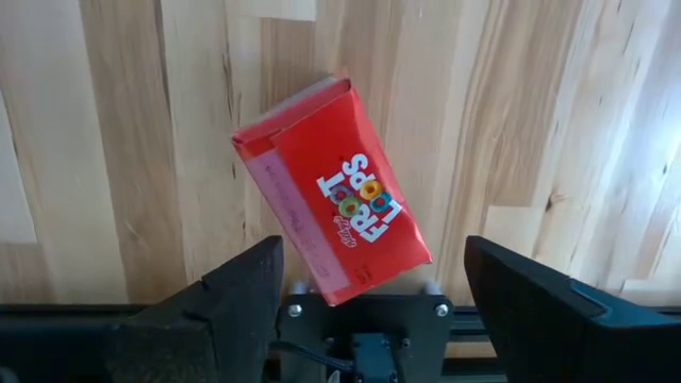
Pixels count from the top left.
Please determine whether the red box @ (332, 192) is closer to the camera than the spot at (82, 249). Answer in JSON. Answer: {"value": true}
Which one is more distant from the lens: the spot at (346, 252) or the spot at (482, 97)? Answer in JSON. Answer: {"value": "spot at (482, 97)"}
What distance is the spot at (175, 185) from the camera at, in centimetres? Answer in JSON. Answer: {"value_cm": 23.0}
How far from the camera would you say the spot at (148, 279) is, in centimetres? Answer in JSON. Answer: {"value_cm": 25.1}
